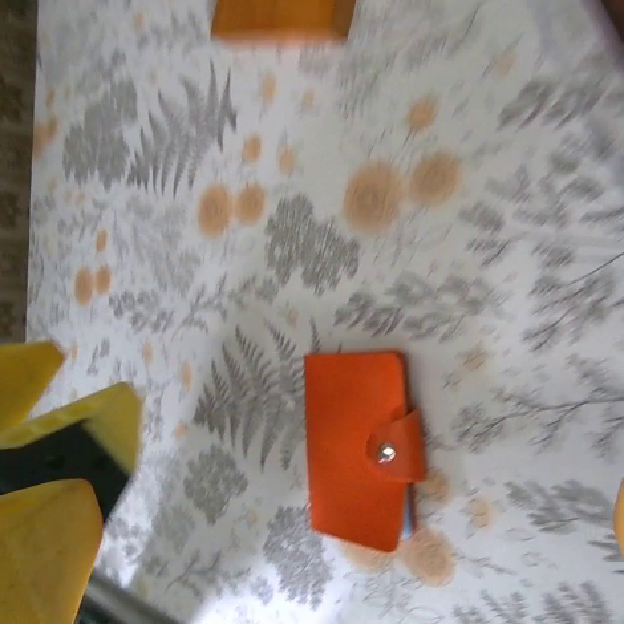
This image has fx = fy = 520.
> how far ahead of the gripper tips is the orange card holder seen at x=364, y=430 along its axis
15.7 cm
> what sideways move puts the gripper in line with the orange card holder?
Right 0.7 cm
